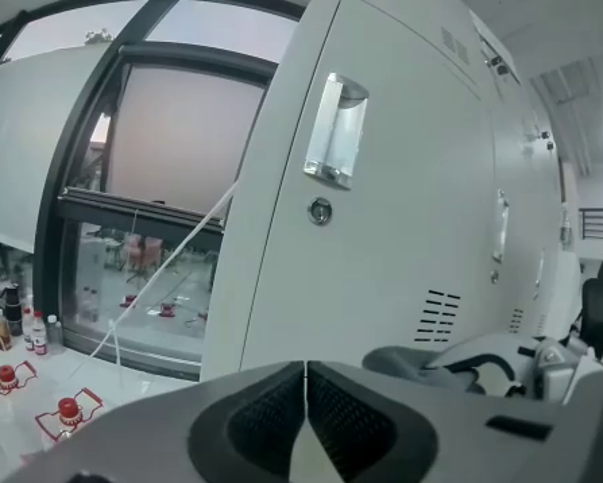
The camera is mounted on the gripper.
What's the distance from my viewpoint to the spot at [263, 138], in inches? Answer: 5.6 in.
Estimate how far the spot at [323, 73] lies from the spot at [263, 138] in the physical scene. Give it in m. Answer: 0.089 m.
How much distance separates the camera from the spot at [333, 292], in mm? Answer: 158 mm.
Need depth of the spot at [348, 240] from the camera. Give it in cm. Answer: 16.1 cm.
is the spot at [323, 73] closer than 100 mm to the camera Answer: Nope.
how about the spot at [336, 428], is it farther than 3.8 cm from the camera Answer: Yep.
